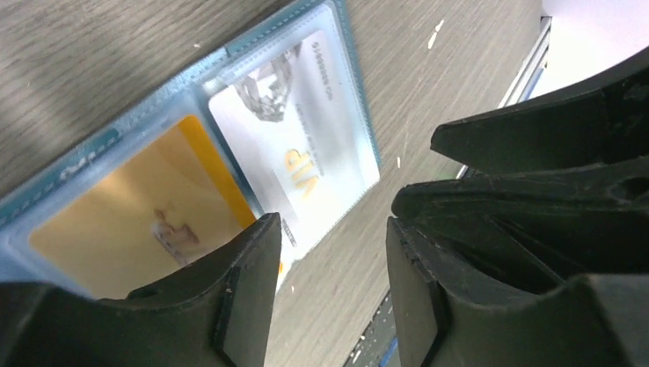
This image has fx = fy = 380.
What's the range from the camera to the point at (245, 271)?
about 0.093 meters
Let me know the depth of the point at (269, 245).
about 0.124 meters
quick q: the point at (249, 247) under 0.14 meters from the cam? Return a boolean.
true
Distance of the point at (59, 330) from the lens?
about 0.037 meters
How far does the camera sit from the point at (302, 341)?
about 0.222 meters
